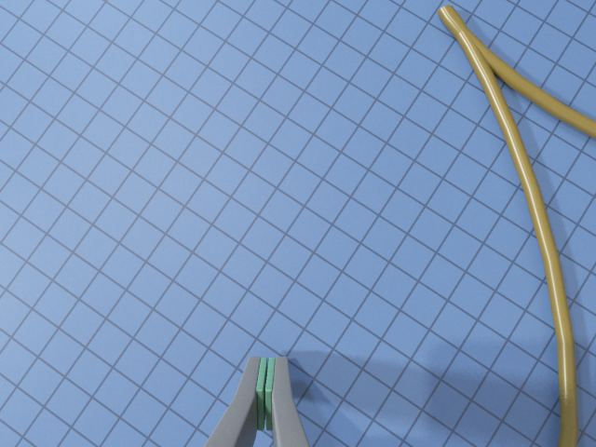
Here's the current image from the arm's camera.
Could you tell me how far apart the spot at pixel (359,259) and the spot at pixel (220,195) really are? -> ~5.7 cm.
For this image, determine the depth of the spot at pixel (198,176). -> ~15.6 cm.
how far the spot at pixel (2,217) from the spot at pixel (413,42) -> ~17.1 cm.
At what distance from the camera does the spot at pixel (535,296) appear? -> ~14.9 cm.
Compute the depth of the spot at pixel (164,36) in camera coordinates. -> ~16.3 cm.
